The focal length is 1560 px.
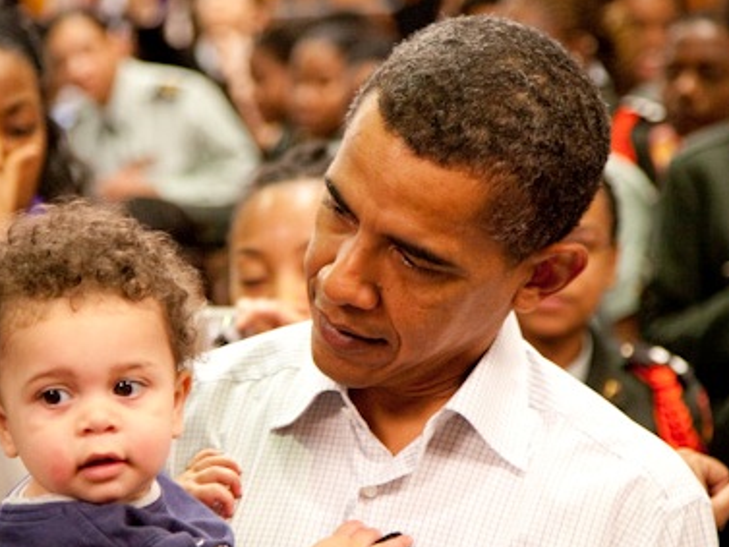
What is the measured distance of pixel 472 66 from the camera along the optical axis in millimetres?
1748

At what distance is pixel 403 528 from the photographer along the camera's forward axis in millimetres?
1778

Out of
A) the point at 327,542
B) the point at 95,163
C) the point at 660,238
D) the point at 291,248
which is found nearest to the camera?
the point at 327,542

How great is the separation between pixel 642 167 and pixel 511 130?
11.7 ft

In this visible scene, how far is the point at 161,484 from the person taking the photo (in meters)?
1.78

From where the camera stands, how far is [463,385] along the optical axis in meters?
1.83

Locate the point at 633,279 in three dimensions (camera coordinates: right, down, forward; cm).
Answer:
(78, 2, 459)

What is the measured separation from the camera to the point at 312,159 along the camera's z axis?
10.4 feet

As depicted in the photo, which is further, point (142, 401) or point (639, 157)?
point (639, 157)

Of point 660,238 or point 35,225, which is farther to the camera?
point 660,238

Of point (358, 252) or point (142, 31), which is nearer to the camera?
point (358, 252)

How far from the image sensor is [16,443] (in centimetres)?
172

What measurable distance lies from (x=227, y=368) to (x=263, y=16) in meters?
7.87

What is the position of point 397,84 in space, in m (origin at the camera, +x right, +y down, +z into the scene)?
(0.04, -0.21, 1.77)

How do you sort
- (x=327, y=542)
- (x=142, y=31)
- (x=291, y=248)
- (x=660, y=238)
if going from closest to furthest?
(x=327, y=542)
(x=291, y=248)
(x=660, y=238)
(x=142, y=31)

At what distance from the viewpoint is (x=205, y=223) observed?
4.70 meters

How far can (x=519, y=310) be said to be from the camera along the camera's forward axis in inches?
77.2

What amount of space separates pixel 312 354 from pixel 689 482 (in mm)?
458

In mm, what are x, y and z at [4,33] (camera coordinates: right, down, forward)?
(-624, -416, 2715)

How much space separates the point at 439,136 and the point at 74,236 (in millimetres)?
423

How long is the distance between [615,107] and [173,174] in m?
2.19

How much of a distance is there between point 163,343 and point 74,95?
5.36m

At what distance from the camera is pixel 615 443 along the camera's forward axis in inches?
69.0
